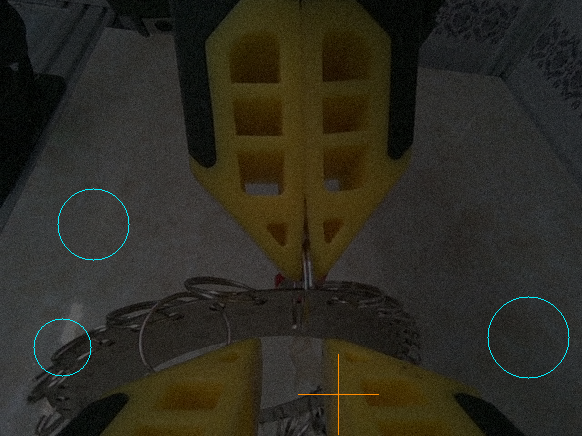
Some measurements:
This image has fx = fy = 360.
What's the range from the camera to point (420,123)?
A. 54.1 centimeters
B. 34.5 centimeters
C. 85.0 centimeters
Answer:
A
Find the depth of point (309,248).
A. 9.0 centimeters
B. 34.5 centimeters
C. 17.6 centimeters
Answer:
A
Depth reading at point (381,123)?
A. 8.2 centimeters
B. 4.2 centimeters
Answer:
A
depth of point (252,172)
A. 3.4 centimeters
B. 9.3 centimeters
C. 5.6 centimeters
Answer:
B
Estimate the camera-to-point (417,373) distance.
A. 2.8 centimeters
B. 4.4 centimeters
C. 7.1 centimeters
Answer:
C
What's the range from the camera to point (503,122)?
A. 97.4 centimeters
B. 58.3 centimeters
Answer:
B
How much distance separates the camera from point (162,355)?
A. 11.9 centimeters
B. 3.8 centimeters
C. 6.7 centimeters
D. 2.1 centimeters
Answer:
A
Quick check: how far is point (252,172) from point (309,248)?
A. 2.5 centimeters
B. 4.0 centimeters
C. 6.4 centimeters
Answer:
A
